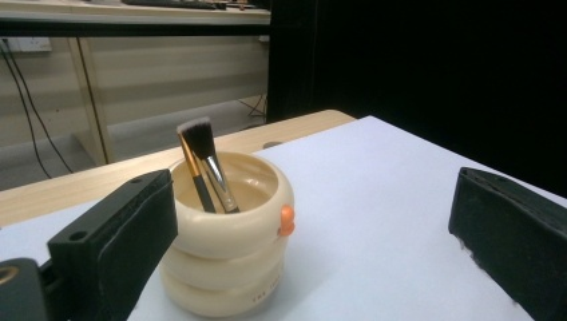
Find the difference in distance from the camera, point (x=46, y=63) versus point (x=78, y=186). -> 0.693 m
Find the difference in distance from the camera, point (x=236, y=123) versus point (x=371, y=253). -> 1.700 m
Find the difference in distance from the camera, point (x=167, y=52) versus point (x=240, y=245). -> 1.184 m
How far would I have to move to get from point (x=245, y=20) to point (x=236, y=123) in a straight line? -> 0.746 m
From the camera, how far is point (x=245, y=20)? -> 1.398 m
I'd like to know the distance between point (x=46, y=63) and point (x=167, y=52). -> 0.474 m
